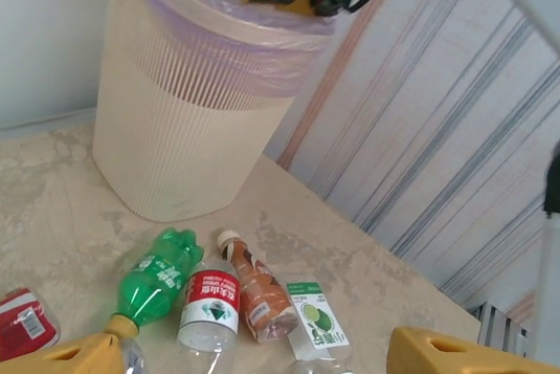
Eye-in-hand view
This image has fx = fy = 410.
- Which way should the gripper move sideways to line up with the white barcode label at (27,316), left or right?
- Left.
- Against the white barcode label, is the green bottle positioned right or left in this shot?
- Right.
